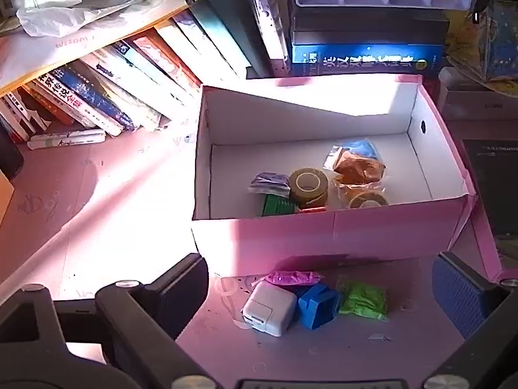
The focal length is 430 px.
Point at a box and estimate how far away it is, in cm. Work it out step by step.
Position in the image: (273, 124)
Edge pixels: (325, 76), (336, 265)
Span in pixels = sqrt((336 - 325)**2 + (265 - 76)**2) = 189 px
Real span ~ 22.5 cm
Depth = focal length * real span / span in pixels = 430 * 22.5 / 189 = 51.2 cm
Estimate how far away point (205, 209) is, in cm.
45.0
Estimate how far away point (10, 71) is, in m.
0.422
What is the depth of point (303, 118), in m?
0.561
